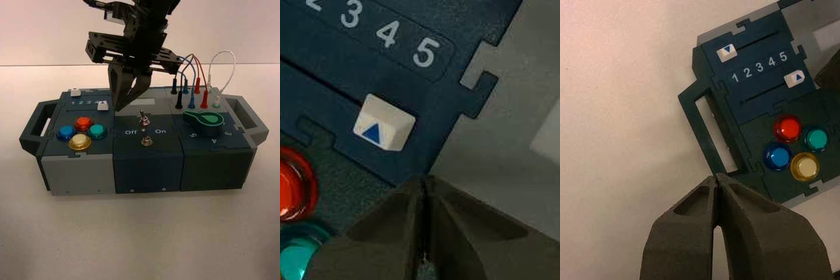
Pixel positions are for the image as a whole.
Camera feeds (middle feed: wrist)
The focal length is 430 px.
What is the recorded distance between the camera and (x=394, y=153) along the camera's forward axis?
0.511 ft

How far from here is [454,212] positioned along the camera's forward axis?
10.6 centimetres

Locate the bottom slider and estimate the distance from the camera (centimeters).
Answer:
(384,124), 13.9 centimeters

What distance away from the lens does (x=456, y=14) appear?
0.447 ft

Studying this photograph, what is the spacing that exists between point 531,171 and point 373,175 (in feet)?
0.188

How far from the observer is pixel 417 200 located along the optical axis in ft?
0.385

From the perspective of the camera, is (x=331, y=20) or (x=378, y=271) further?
(x=331, y=20)

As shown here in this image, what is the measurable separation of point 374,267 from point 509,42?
86 millimetres

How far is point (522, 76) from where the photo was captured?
13.7cm

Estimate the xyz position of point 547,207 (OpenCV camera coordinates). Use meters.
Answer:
(0.043, 0.023, 0.147)

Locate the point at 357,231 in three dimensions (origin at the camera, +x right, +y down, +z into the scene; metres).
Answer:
(-0.014, 0.020, 0.095)

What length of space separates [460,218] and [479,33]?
0.209 feet

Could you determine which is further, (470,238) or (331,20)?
(331,20)

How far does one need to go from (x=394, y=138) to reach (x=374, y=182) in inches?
1.11

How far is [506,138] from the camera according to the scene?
0.472 feet

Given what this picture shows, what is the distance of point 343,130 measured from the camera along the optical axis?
0.159 metres

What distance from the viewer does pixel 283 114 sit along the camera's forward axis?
164mm
